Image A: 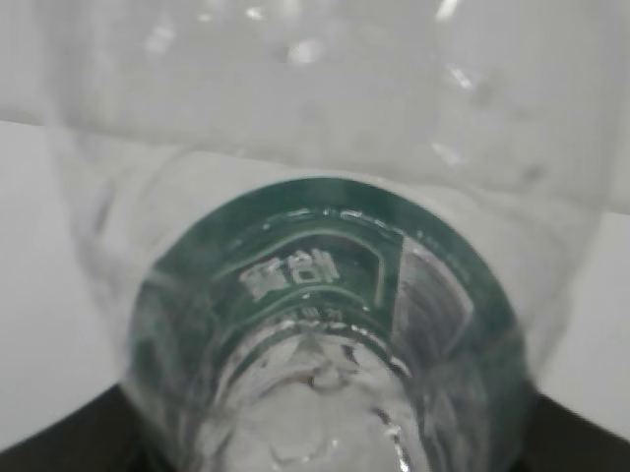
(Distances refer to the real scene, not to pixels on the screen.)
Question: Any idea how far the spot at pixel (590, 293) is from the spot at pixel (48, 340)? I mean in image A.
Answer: 0.389 metres

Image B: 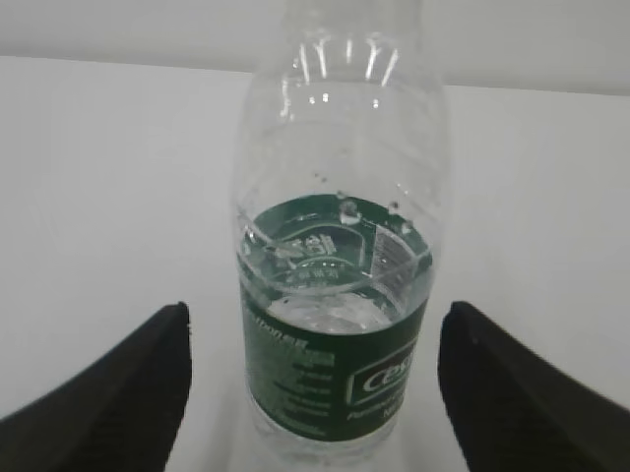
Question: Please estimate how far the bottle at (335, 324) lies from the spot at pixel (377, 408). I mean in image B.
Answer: 0.042 metres

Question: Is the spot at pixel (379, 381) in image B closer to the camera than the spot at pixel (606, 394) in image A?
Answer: Yes

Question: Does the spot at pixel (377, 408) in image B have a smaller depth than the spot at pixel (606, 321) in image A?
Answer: Yes

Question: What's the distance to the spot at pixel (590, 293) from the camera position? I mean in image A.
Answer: 0.367 metres

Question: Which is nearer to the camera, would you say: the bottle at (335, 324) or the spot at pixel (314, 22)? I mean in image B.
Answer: The bottle at (335, 324)

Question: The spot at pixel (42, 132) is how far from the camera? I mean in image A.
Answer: 0.514 metres

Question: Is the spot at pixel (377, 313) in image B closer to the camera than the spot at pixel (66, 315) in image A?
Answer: Yes

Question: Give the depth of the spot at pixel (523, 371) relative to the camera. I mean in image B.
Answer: 0.086 metres

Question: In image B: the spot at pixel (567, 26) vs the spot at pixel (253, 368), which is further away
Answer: The spot at pixel (567, 26)

